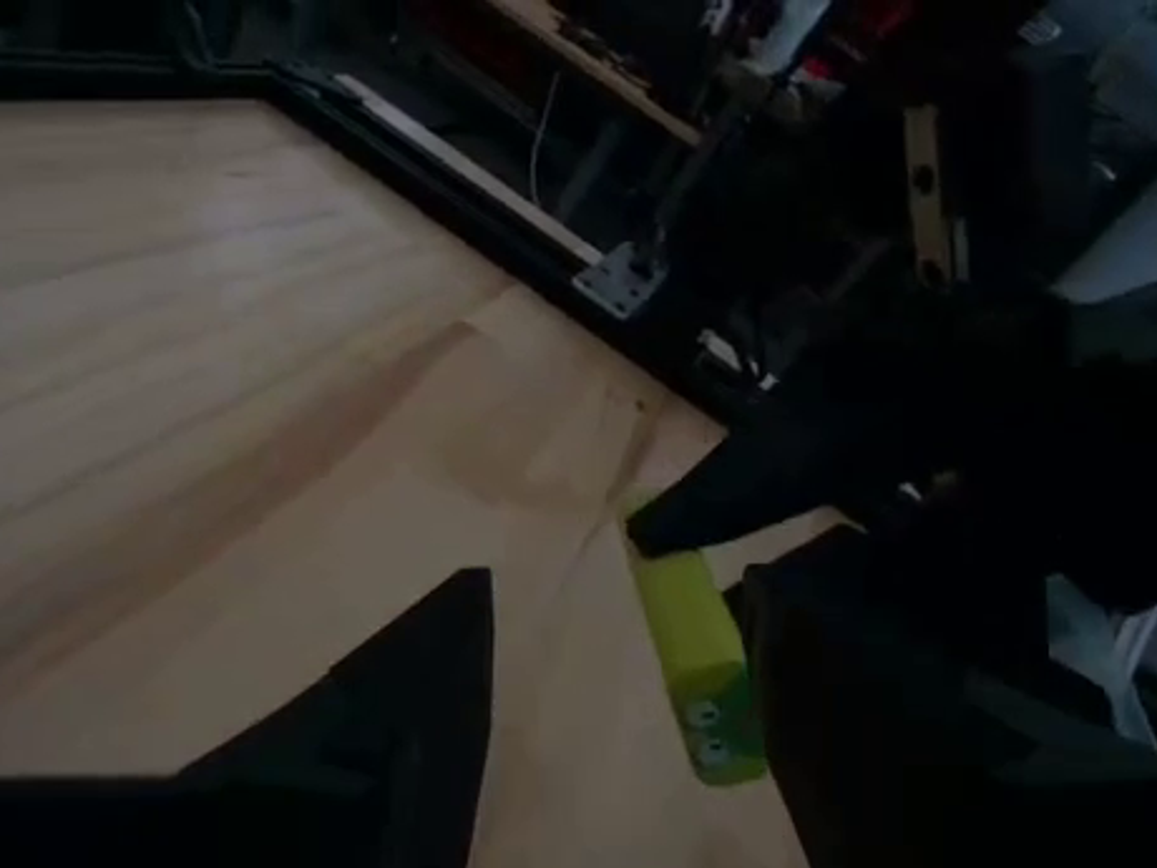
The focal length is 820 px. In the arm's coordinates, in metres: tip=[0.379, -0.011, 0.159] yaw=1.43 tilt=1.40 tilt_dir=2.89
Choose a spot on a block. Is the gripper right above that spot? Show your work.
Block: pixel (695, 660)
Spot straight below the gripper: below the image
Error right in the image ≈ 0.026 m
Error up in the image ≈ 0.014 m
Image right, in the arm's axes = (cos(yaw), sin(yaw)) = (cos(1.43), sin(1.43)) = (0.140, 0.990)
Image up, in the arm's axes = (-sin(yaw), cos(yaw)) = (-0.990, 0.140)
Move = error right × image right + error up × image up = 0.026 × (0.140, 0.990) + 0.014 × (-0.990, 0.140) = (-0.010, 0.028) m
New position = tip + move = (0.379, -0.011) + (-0.010, 0.028) = (0.369, 0.017) m
Distance to move = √((-0.010)² + 0.028²) = 0.030 m
Lined up (within 0.02 m)? 0.030 ≥ 0.02, so no
